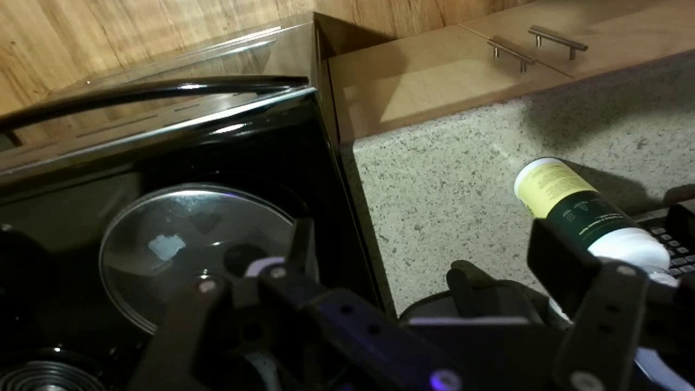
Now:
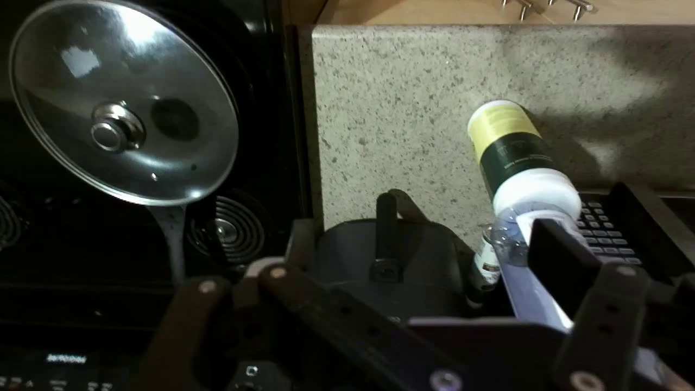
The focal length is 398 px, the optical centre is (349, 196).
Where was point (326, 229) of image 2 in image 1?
[398, 314]
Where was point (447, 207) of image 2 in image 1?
[511, 263]
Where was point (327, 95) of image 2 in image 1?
[377, 197]
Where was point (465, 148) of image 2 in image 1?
[516, 208]
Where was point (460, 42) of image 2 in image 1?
[489, 121]
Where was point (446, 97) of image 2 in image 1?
[487, 169]
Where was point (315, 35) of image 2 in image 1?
[355, 150]
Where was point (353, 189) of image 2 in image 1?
[417, 271]
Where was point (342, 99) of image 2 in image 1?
[391, 196]
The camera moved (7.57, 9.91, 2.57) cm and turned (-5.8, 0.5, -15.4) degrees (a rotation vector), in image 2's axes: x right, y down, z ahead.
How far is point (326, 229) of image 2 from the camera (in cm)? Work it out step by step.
Match in image 1: (398, 314)
Lens distortion: small
With the camera's turn undone = (398, 314) rotated by (5.8, -0.5, 15.4) degrees = (366, 280)
Parallax in y = 280 - 229 = 51 px
Pixels from centre = 280 - 196 = 84 px
Depth = (focal length * move down - pixels from centre * move ahead) / parallax = (398 * 9.91 - 84 * 2.57) / 51 = (3944.18 - 215.88) / 51 = 3728.3 / 51 = 73.1 cm
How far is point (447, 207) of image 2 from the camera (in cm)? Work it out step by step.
Match in image 1: (511, 263)
Lens distortion: small
With the camera's turn undone = (511, 263) rotated by (5.8, -0.5, 15.4) degrees = (487, 262)
Parallax in y = 262 - 207 = 55 px
Pixels from centre = 262 - 196 = 66 px
Depth = (focal length * move down - pixels from centre * move ahead) / parallax = (398 * 9.91 - 66 * 2.57) / 55 = (3944.18 - 169.62) / 55 = 3774.56 / 55 = 68.6 cm
